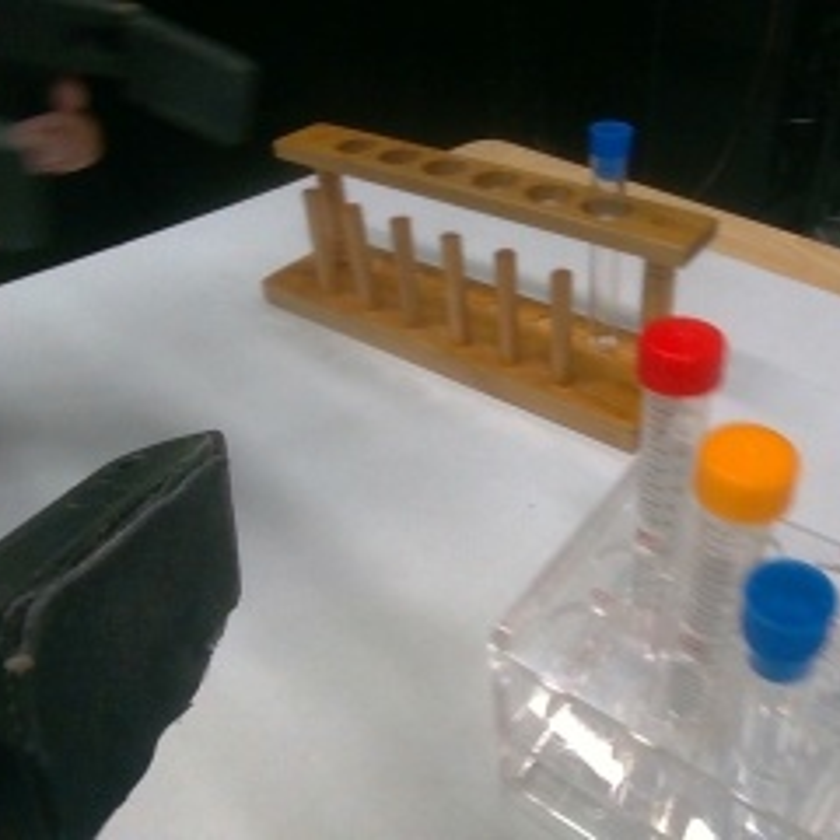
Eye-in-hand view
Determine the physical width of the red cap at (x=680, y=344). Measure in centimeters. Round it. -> About 2 centimeters.
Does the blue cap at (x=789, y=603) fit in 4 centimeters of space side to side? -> Yep.
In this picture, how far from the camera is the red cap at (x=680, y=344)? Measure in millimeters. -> About 176 millimeters.
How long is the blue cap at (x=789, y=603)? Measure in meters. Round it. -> About 0.02 meters.
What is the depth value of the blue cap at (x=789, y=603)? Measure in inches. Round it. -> About 5 inches.
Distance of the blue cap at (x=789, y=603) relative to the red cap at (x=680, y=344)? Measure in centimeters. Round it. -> About 7 centimeters.
